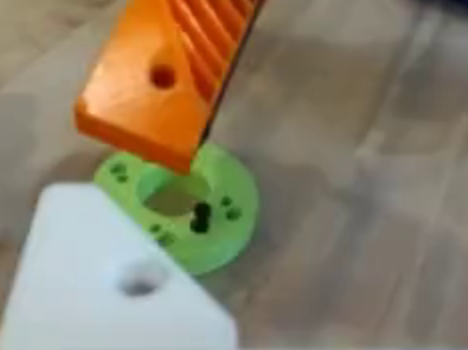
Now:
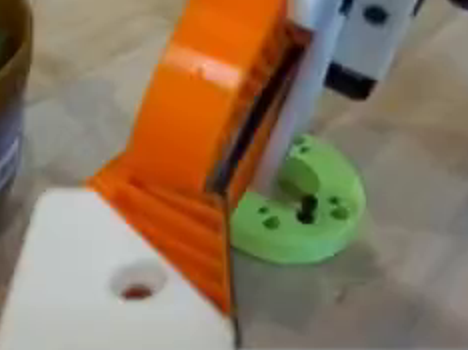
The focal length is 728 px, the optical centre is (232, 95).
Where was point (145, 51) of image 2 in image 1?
[15, 84]
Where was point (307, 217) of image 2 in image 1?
[202, 225]
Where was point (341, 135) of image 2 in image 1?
[228, 135]
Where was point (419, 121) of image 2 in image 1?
[303, 100]
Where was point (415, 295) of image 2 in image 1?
[322, 277]
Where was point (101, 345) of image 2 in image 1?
on the gripper
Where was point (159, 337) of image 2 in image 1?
on the gripper
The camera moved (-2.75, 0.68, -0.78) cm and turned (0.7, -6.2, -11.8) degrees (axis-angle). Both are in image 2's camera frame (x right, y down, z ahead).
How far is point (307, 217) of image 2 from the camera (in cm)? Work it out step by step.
In image 1: (202, 225)
Lens distortion: small
Corrected for the turn = (202, 225) rotated by (-0.7, 6.2, 11.8) degrees = (253, 233)
Disparity in x = 253 - 307 = -54 px
Pixels from centre = 253 - 232 = 21 px
Depth = (focal length * move right - pixels from centre * move ahead) / disparity = (728 * (-2.75) - 21 * (-0.78)) / (-54) = (-2002 - (-16.38)) / (-54) = -1985.62 / (-54) = 36.8 cm
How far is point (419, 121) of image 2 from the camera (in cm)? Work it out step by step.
In image 1: (303, 100)
Lens distortion: small
Corrected for the turn = (303, 100) rotated by (-0.7, 6.2, 11.8) degrees = (380, 132)
Disparity in x = 380 - 419 = -39 px
Pixels from centre = 380 - 232 = 148 px
Depth = (focal length * move right - pixels from centre * move ahead) / disparity = (728 * (-2.75) - 148 * (-0.78)) / (-39) = (-2002 - (-115.44)) / (-39) = -1886.56 / (-39) = 48.4 cm
